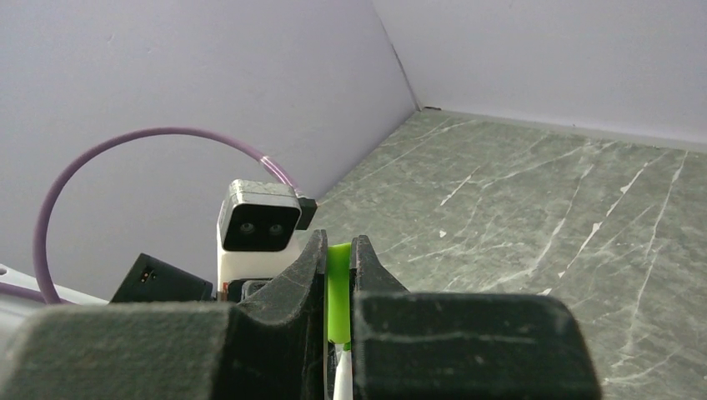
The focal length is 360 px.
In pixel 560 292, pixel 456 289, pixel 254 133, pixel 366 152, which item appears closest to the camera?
pixel 560 292

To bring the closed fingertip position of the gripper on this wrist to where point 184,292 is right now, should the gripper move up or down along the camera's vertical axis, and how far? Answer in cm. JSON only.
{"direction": "down", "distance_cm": 5.1}

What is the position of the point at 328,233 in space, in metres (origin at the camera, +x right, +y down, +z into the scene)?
(-0.061, 0.069, 0.708)

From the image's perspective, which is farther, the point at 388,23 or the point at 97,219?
the point at 388,23

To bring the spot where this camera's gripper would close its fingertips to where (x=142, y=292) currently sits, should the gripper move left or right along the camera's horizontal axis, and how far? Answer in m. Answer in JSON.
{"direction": "left", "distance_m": 0.144}

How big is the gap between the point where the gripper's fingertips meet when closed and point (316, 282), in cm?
5.1

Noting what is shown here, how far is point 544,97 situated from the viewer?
2.074ft

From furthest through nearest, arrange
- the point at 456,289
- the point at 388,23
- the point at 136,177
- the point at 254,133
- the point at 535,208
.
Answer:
the point at 388,23, the point at 254,133, the point at 136,177, the point at 535,208, the point at 456,289

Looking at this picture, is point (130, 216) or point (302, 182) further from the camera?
point (302, 182)

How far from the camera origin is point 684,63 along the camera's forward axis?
441 millimetres

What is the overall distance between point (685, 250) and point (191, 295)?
50.2 centimetres

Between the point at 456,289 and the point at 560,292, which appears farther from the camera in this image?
the point at 456,289

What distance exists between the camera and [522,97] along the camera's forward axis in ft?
2.181

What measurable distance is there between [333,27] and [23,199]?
0.610 metres

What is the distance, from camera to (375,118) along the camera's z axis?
0.861m

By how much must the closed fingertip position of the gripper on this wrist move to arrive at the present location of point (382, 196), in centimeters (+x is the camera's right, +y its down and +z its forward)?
(4.9, -2.3, 56.6)

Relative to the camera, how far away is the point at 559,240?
473mm

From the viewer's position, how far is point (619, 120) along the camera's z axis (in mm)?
560

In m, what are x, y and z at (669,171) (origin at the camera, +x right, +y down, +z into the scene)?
(0.407, -0.036, 0.471)

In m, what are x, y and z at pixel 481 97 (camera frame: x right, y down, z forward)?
(0.251, -0.207, 0.745)

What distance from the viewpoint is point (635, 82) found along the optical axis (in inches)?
19.67

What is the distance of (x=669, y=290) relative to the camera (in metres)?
0.375

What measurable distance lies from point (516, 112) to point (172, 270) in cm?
65.4

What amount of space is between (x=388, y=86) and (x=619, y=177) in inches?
20.58

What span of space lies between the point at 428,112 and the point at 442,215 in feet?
1.147

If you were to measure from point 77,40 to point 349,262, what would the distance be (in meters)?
0.629

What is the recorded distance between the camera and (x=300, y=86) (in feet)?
2.420
